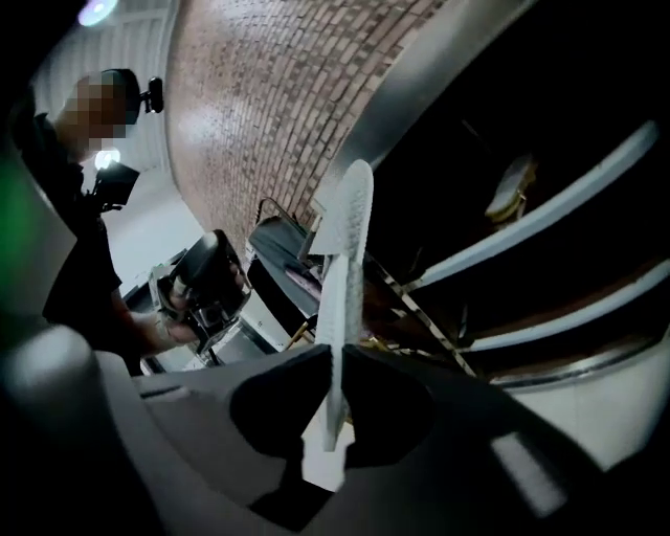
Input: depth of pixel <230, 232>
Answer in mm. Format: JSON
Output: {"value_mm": 1941}
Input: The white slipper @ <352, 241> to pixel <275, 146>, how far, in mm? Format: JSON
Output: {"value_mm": 1083}
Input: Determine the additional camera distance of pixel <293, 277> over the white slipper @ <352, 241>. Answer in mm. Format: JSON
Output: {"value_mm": 602}
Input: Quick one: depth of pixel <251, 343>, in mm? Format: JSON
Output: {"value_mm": 2732}
